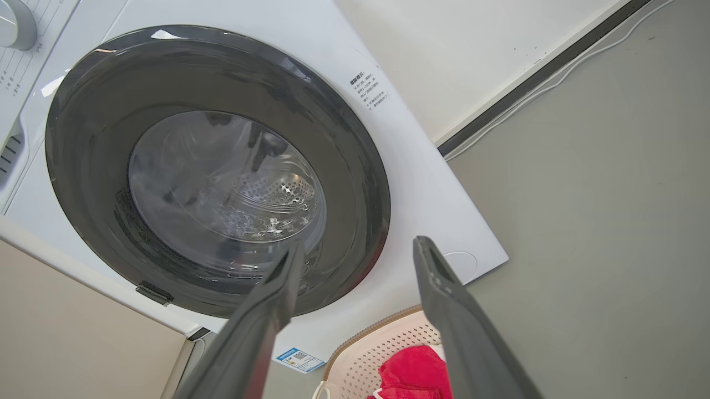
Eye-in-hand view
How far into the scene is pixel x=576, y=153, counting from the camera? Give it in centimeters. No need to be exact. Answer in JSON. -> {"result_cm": 73}
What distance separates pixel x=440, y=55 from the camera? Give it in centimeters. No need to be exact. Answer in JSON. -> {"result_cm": 101}
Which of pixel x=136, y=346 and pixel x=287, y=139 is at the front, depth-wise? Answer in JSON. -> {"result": "pixel x=287, y=139"}
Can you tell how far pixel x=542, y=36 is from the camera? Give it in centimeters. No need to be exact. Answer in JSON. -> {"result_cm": 102}
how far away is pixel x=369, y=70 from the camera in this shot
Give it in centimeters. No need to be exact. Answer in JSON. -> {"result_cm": 38}
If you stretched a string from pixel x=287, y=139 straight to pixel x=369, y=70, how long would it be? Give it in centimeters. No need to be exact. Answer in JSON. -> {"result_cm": 15}
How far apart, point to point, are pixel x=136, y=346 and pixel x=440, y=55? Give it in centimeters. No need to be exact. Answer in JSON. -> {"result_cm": 218}
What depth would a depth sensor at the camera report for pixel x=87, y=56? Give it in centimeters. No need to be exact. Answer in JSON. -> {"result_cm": 31}
